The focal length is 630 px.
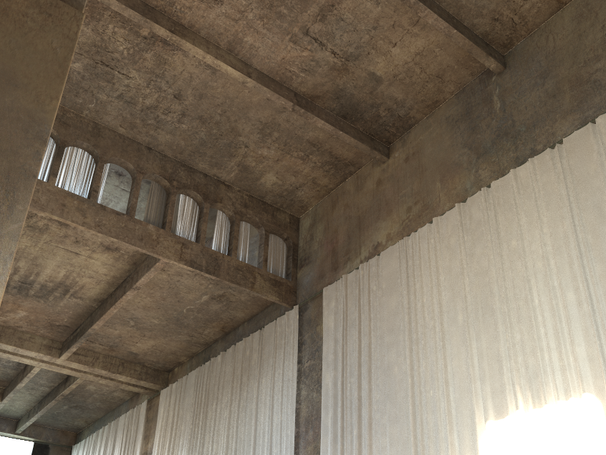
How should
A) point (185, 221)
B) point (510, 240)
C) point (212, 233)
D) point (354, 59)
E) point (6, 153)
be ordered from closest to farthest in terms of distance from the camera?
point (6, 153)
point (510, 240)
point (354, 59)
point (185, 221)
point (212, 233)

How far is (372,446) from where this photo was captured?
1120 centimetres

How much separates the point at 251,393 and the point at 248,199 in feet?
16.2

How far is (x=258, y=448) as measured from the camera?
46.7 ft

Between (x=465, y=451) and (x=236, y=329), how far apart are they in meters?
9.51

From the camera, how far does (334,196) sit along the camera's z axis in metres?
16.1

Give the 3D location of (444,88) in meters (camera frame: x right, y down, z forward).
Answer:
(2.90, -2.82, 13.50)

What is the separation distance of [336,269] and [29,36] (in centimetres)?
995

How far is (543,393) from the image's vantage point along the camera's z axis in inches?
346

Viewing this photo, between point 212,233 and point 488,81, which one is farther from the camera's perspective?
point 212,233

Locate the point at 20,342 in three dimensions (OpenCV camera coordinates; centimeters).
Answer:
(-838, 340, 1824)

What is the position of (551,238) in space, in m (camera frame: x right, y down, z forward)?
(3.82, 0.19, 9.79)

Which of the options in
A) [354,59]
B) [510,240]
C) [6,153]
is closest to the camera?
[6,153]

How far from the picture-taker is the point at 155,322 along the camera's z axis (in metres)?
17.7

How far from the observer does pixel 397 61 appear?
12995 mm

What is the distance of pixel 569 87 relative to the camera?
1105 cm

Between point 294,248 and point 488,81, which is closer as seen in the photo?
point 488,81

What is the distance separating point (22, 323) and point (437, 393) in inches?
509

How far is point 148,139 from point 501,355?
9.39 meters

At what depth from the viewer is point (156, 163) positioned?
15.0m

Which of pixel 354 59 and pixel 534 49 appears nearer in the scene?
pixel 534 49

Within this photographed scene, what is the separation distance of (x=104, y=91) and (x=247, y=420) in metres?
8.20

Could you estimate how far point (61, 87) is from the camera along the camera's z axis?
5632mm
